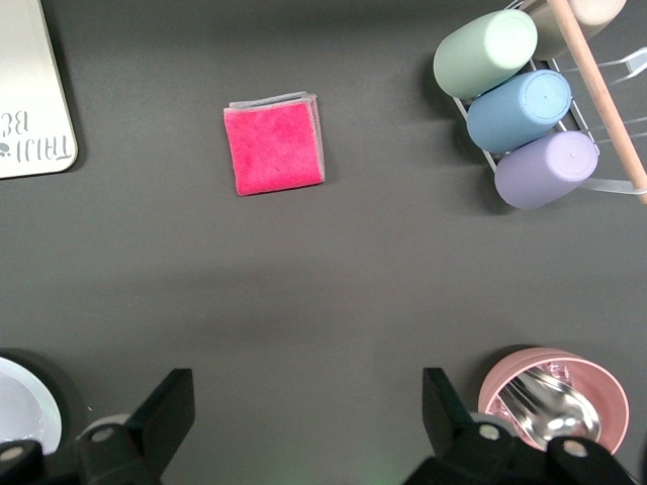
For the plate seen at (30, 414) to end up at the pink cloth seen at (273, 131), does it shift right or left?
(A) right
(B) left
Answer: A
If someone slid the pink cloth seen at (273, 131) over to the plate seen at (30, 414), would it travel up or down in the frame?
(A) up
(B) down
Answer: B
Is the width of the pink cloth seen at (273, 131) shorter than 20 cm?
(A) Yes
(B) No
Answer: A
